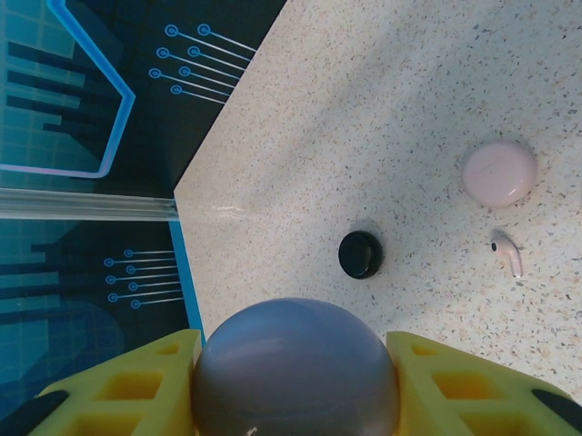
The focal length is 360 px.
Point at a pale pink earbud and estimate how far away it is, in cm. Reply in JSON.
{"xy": [508, 255], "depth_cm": 26.1}
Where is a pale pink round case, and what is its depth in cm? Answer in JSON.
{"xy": [499, 173], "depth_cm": 25.4}
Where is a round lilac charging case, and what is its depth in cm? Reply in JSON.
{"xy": [296, 368], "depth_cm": 7.6}
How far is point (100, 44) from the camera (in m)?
0.466
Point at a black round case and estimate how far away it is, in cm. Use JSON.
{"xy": [361, 253], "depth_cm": 35.2}
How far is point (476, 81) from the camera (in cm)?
28.7
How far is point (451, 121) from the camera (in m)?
0.302
